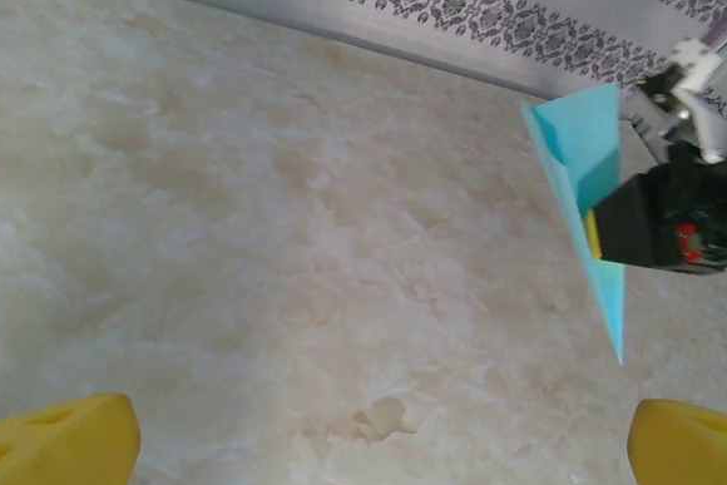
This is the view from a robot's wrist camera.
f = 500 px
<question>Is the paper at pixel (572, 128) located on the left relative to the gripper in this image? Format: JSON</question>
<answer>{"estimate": false}</answer>
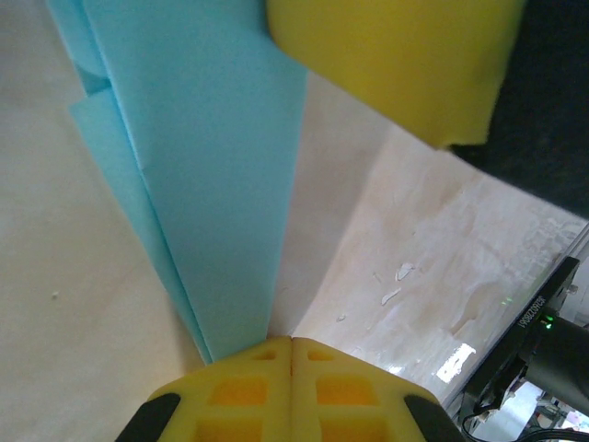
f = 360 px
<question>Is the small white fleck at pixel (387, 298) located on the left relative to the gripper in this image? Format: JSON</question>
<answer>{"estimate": false}</answer>
